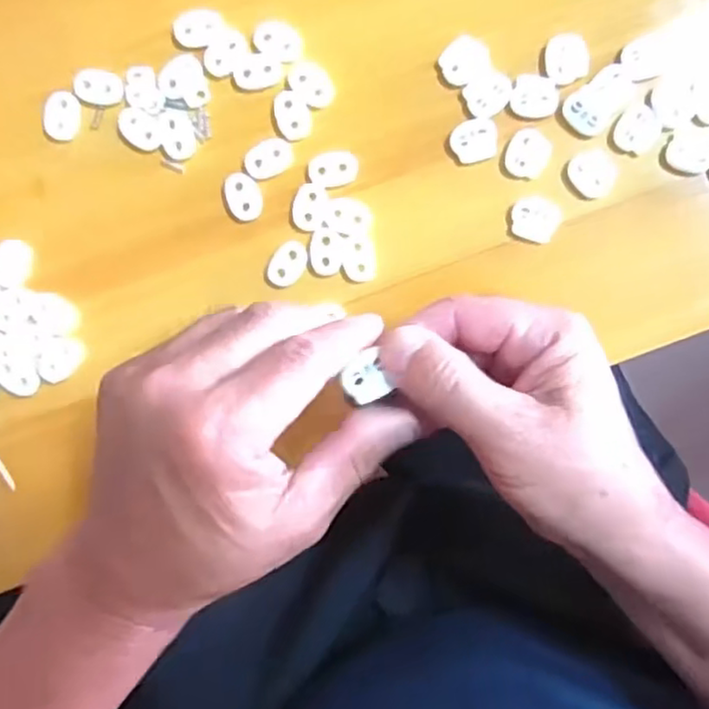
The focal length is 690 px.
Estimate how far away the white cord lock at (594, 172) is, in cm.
33.6
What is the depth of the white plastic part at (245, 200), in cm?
33.5
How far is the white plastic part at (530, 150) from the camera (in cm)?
33.5
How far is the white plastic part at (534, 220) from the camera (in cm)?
33.8
